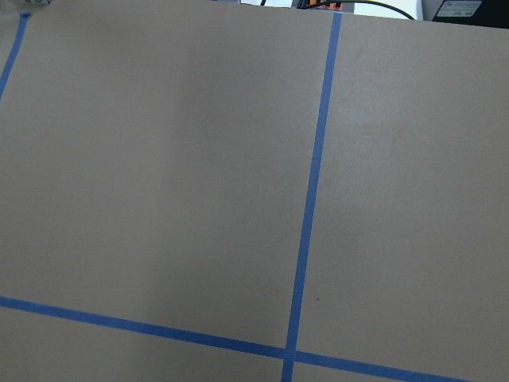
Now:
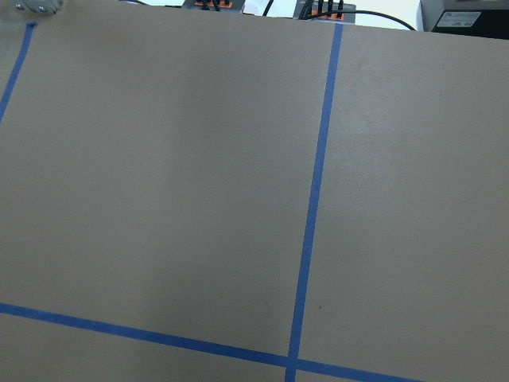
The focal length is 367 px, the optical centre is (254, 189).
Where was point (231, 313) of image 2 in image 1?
[229, 305]
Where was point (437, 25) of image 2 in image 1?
[436, 14]
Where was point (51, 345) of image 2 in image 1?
[47, 338]
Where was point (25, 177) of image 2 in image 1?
[20, 169]
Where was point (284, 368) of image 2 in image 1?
[282, 360]
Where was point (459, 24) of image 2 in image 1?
[459, 13]
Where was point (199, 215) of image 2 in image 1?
[196, 207]
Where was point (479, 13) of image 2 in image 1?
[479, 3]
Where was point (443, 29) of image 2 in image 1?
[443, 19]
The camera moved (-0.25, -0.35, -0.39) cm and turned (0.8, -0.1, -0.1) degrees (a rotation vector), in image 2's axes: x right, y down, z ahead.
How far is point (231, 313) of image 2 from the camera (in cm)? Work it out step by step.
In image 1: (229, 305)
Lens distortion: small
With the camera's turn undone = (229, 305) rotated by (-0.8, 0.1, 0.1) degrees = (229, 311)
Shift in x = 229 - 231 = -2 px, too small to triangulate
Depth: about 37.8 cm
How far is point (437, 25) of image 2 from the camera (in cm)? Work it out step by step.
In image 1: (436, 14)
Lens distortion: small
With the camera's turn undone = (436, 14) rotated by (-0.8, 0.1, 0.1) degrees = (436, 20)
Shift in y = 20 - 25 = -5 px, too small to triangulate
Depth: about 51.9 cm
